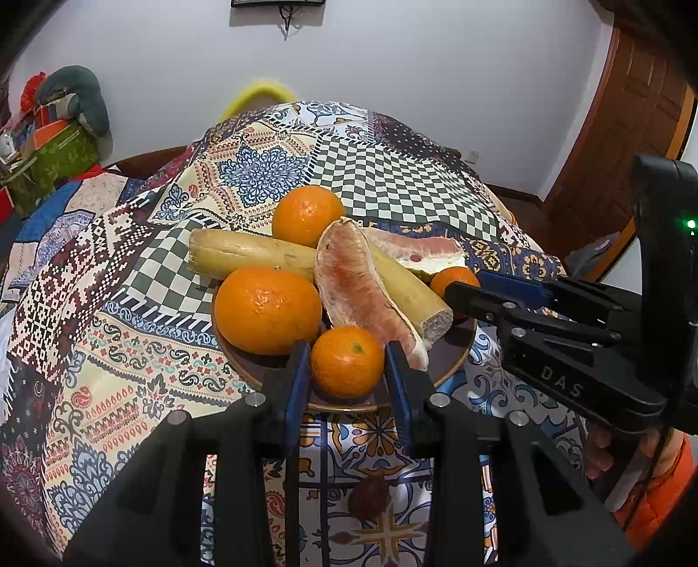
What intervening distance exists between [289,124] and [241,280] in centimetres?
36.2

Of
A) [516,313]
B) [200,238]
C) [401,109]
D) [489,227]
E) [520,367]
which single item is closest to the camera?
[520,367]

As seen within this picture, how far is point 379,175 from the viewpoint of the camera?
0.361 metres

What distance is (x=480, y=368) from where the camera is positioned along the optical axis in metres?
0.169

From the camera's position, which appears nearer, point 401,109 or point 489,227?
point 489,227

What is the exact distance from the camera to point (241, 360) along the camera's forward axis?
0.139 meters

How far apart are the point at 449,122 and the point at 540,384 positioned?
5.249 feet

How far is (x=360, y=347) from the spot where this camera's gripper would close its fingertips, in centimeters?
2.5

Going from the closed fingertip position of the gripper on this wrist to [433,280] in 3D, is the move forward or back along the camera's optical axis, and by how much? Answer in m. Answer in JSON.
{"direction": "forward", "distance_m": 0.049}

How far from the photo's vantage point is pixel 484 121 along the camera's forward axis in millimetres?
1259

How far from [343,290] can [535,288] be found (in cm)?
12.4

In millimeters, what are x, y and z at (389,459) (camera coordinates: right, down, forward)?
(23, 103, 128)

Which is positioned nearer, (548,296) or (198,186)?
(548,296)

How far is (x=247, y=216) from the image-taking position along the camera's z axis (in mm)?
263

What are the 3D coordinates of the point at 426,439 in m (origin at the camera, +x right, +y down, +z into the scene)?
(0.022, 0.045, 0.065)

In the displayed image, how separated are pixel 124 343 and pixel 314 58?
1308mm

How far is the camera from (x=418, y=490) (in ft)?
0.375

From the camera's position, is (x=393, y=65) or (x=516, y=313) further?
(x=393, y=65)

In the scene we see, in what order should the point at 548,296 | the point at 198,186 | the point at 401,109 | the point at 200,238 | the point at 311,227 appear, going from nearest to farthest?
the point at 548,296 < the point at 200,238 < the point at 311,227 < the point at 198,186 < the point at 401,109

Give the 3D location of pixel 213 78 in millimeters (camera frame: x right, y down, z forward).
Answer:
(-630, -934, 849)

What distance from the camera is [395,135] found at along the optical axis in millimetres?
452

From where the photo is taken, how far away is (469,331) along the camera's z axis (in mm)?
166

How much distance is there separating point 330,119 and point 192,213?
31.7 cm

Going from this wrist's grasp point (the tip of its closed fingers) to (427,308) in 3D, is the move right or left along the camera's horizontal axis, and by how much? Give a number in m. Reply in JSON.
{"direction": "right", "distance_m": 0.045}

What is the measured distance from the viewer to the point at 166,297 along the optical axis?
0.169 meters

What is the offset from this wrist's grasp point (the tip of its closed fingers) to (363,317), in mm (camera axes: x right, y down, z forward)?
(8, -14, 25)

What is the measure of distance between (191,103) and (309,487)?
1.454m
